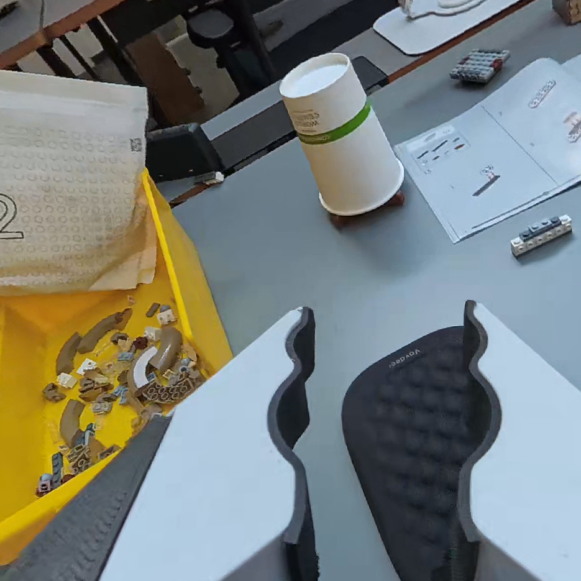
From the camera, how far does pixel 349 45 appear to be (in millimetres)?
778

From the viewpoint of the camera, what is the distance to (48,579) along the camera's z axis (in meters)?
0.069

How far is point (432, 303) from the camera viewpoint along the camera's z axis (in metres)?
0.385

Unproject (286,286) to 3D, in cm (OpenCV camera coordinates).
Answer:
(0.4, 0.0, 48.1)

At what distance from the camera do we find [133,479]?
8.4 centimetres

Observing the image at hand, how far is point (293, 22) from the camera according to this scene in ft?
4.775

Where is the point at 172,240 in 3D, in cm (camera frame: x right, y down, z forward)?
(-9.0, -3.7, 45.9)

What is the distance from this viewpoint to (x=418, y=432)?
0.978 ft

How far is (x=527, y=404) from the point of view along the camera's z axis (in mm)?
85

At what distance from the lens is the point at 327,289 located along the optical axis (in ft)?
1.486

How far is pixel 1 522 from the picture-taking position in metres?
0.392
